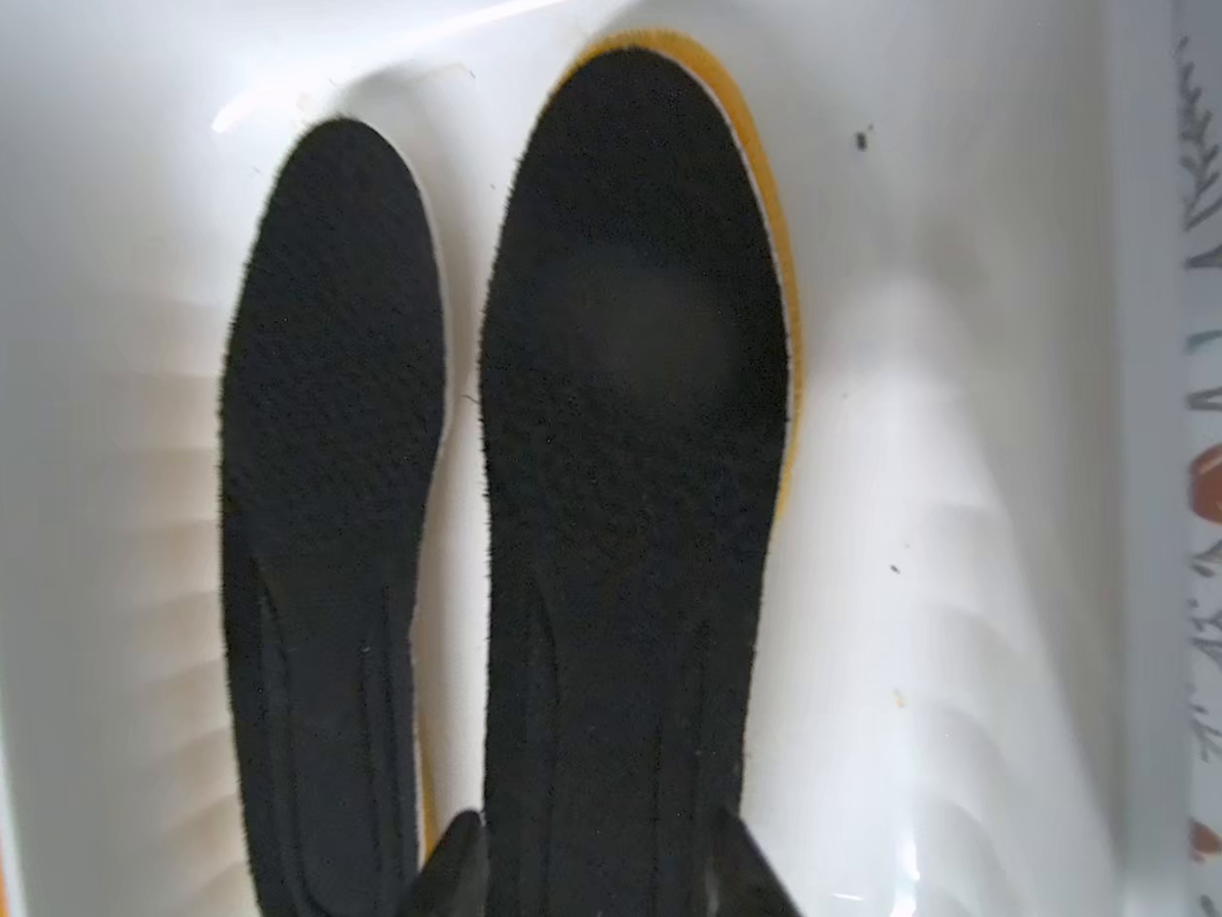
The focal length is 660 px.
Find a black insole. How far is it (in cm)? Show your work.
Location: (634, 331)
Edges: (492, 556), (764, 560)
Size in the image = √((764 - 492)² + (560 - 556)²) = 272 px
Actual size ≈ 6.5 cm
Distance from the camera = focal length · actual size / size in the image = 660 · 6.5 / 272 = 15.8 cm
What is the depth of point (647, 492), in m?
0.148
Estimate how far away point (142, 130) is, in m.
0.182
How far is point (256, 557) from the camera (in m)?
0.190
